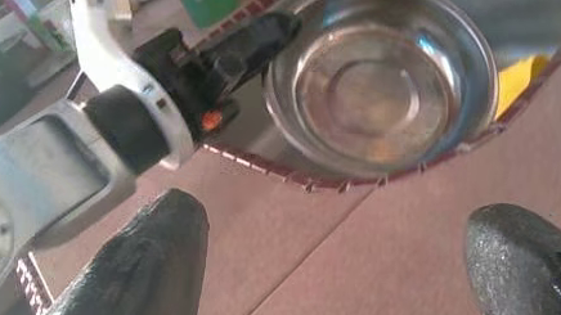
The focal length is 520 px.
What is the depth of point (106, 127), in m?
0.253
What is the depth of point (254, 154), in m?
0.337
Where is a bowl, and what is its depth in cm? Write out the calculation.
Location: (384, 82)
Endpoints: (269, 109), (485, 41)
Size in the image = sqrt((485 - 269)^2 + (109 - 41)^2) = 226 px
True size ≈ 13.1 cm
Depth = focal length * true size / size in the image = 520 * 13.1 / 226 = 30.1 cm
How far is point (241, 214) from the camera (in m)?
0.291
